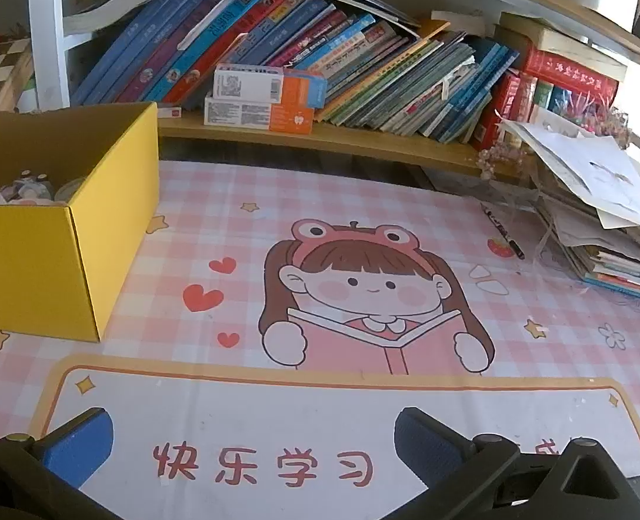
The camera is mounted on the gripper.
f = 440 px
Operator: Estimate how far the tabletop seen at <206, 197> lies from point <512, 243> in the physical scene. Answer in centimeters.
Robot: About 37.3 centimetres, straight-line.
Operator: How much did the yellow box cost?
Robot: I can't tell from the photo.
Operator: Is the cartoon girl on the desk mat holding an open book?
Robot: Yes, she is.
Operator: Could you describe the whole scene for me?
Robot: A desk is covered with a pink checkered mat showing a cartoon girl, hearts and stars, with Chinese lettering near the front. A yellow box sits on the left, a pile of papers is on the right, and a shelf full of books runs along the back. Two dark gripper fingers with blue pads reach in from the bottom corners.
Operator: Point <459, 503> is how far from the camera in centimeters?
Robot: Roughly 6.3 centimetres.
Operator: How far is it from point <186, 426> over to point <179, 402> in centimeters?
Robot: Around 2.0 centimetres, point to point.
Operator: Need to know if point <270, 376> is further from the camera than the tabletop seen at <206, 197>.
Robot: no
